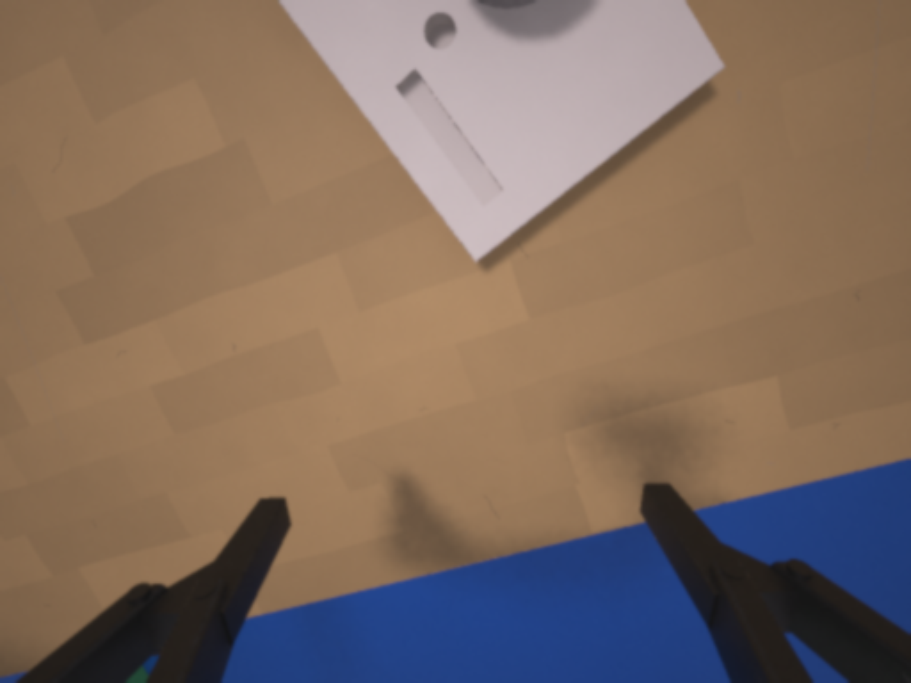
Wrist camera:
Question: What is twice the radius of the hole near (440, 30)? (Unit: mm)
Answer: 12

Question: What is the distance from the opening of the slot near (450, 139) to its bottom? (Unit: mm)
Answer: 5

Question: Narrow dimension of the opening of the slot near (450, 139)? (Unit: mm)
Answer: 10

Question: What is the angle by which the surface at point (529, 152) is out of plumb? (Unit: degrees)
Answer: 90

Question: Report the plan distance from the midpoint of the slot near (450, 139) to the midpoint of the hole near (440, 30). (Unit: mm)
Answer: 36

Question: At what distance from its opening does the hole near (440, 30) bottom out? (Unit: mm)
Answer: 8

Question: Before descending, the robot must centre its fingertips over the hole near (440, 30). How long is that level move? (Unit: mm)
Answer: 151

